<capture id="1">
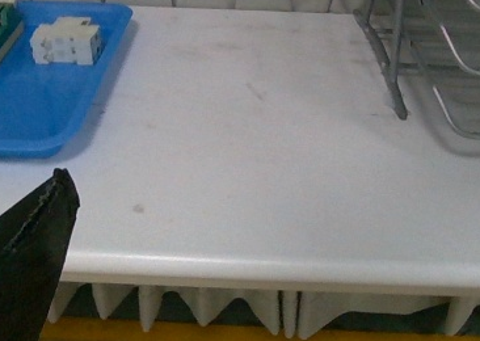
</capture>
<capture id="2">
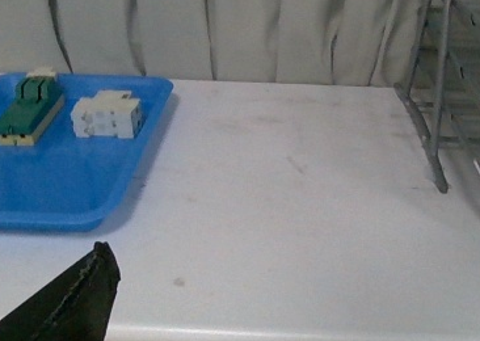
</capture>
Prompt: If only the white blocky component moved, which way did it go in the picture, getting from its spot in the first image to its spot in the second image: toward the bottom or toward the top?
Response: Toward the bottom

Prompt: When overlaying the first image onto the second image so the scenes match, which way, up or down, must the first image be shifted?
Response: Down

